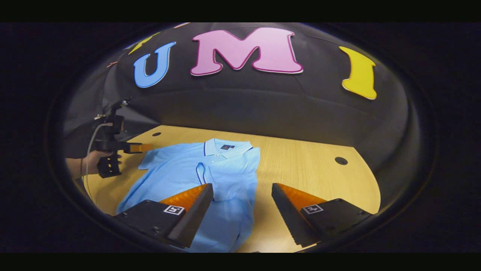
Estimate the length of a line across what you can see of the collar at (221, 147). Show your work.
Actual span ≈ 15.5 cm
Edge pixels: (204, 146), (246, 150)
Span in pixels = sqrt((246 - 204)^2 + (150 - 146)^2) = 42 px
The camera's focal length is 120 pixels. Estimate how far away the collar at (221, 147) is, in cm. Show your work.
Distance from the camera = focal length * actual span / span in pixels = 120 * 15.5 / 42 = 44.3 cm
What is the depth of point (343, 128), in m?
0.375
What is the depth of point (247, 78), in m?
0.356
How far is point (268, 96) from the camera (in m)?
0.386
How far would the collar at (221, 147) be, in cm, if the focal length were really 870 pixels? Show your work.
Distance from the camera = focal length * actual span / span in pixels = 870 * 15.5 / 42 = 321.1 cm
